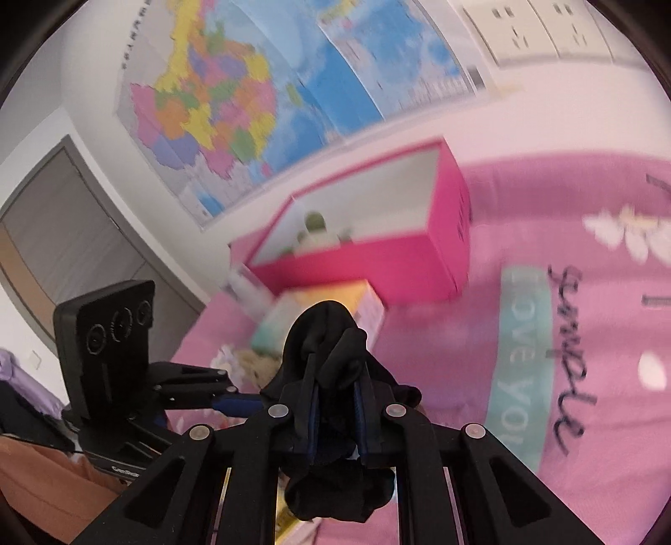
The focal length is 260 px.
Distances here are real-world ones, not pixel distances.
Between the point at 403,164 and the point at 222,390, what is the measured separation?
32.1 cm

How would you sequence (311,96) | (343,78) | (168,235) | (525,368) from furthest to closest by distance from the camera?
(168,235)
(311,96)
(343,78)
(525,368)

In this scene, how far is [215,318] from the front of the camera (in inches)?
21.01

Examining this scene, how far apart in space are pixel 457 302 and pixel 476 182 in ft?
0.558

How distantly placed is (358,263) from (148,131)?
0.794 m

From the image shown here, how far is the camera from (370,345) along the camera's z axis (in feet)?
0.807

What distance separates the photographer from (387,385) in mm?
97

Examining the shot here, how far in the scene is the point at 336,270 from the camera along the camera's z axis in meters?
0.252

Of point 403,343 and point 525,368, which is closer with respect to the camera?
point 525,368

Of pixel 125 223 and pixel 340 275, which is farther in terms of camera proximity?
pixel 125 223

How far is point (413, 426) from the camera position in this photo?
0.068m

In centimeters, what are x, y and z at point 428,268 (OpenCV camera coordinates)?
(7.4, -2.2, 20.2)

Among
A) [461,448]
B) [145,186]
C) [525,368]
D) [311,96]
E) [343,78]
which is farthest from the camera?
[145,186]

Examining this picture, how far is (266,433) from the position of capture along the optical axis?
0.214ft

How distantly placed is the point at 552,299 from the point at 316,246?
0.881ft

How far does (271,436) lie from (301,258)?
21.1cm

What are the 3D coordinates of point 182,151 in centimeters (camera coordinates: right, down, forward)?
(-41.0, -38.3, 51.6)

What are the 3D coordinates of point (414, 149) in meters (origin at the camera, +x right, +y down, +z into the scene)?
(0.095, -0.181, 0.274)

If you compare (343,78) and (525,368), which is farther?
(343,78)

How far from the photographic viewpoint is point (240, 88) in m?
0.317

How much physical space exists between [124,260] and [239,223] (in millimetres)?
1052

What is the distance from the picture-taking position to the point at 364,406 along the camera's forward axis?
0.082 meters

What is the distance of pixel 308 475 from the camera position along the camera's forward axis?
8.8 cm
